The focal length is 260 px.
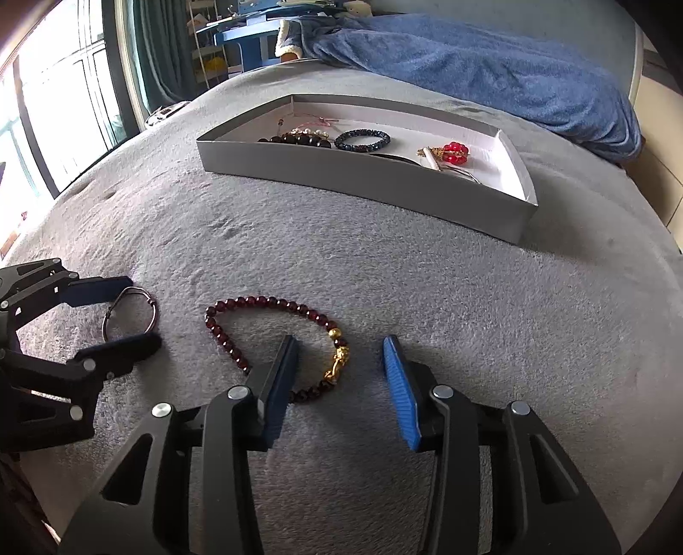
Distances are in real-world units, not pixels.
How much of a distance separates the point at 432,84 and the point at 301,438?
3.077 ft

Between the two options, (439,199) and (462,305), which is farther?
(439,199)

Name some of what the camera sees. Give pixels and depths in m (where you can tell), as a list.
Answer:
- shallow grey tray (362, 179): 0.175 m
- gold charm (338, 363): 0.109 m
- blue blanket (491, 68)

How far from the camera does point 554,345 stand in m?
0.112

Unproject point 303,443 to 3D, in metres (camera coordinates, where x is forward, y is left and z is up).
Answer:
(0.090, 0.014, -0.065)

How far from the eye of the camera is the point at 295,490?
7.6cm

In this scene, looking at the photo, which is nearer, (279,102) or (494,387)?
(494,387)

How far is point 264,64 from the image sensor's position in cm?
136.2

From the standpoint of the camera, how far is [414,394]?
74 mm

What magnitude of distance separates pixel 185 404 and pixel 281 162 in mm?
175

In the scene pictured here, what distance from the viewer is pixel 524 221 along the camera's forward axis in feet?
0.472

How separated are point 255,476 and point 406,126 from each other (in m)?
0.366

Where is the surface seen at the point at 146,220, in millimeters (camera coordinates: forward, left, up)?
(183, 169, 52)

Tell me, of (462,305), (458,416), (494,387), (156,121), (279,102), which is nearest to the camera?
(458,416)

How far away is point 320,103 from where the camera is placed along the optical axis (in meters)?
0.304

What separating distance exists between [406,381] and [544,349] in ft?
0.324

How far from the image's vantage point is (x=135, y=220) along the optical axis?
185 mm

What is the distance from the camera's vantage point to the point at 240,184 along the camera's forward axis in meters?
0.207
